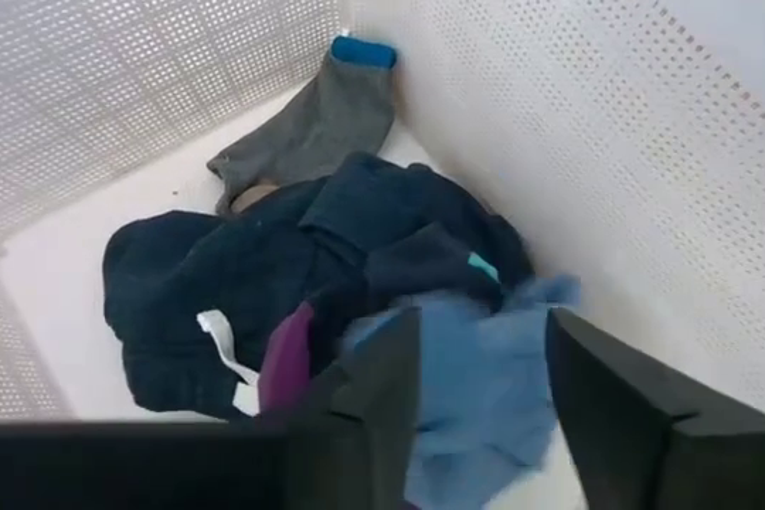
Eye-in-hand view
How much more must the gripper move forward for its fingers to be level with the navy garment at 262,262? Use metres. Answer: 0.117
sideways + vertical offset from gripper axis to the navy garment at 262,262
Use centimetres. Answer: left: 10.1; down: 2.9
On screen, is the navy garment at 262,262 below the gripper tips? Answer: no
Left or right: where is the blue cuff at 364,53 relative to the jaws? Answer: left
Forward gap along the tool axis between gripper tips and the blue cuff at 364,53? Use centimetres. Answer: 21.6
